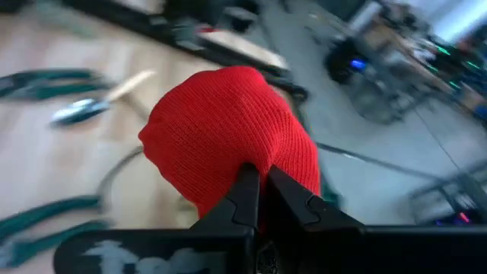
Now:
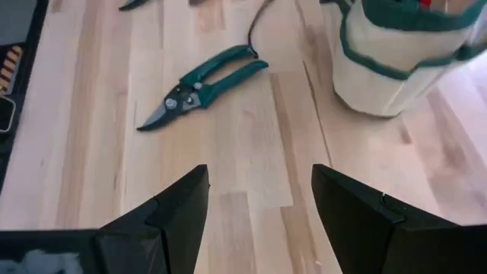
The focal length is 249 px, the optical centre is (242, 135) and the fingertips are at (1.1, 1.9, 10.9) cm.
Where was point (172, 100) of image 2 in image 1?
out of view
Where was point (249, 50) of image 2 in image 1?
[95, 204]
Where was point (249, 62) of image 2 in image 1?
[90, 220]
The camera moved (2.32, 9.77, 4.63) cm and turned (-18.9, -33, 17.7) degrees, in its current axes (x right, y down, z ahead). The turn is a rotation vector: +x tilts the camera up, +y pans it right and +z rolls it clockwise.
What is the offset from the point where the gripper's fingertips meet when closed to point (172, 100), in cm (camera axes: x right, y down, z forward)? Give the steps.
Match in image 1: out of view, so can't triangulate
Depth ≈ 28.3 cm
Right of the camera = (x - centre x) * depth / focal length = (172 - 242) * 28.3 / 249 = -8.0 cm
Down from the camera = (y - centre y) * depth / focal length = (100 - 135) * 28.3 / 249 = -4.0 cm
From the fingertips = (right, down, depth) - fingertips = (-8.0, -4.0, 28.3) - (1.1, 1.9, 10.9) = (-9.1, -5.9, 17.4) cm
Between the fingers? no
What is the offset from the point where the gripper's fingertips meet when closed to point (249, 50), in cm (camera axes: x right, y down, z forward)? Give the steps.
Match in image 1: (95, 204)
Lens distortion: small
With the camera's turn undone = (95, 204) rotated by (18.9, 33, -17.7) degrees = (265, 130)
Shift in y = 130 - 50 = 80 px
Pixels from centre = 130 - 135 = -5 px
Depth = (focal length * move down - pixels from centre * move ahead) / shift = (249 * 9.77 - (-5) * 4.63) / 80 = (2432.73 - (-23.15)) / 80 = 2455.88 / 80 = 30.7 cm
Right of the camera = (x - centre x) * depth / focal length = (249 - 242) * 30.7 / 249 = 0.9 cm
Down from the camera = (y - centre y) * depth / focal length = (50 - 135) * 30.7 / 249 = -10.5 cm
From the fingertips = (right, down, depth) - fingertips = (0.9, -10.5, 30.7) - (1.1, 1.9, 10.9) = (-0.2, -12.4, 19.8) cm
Between the fingers? no
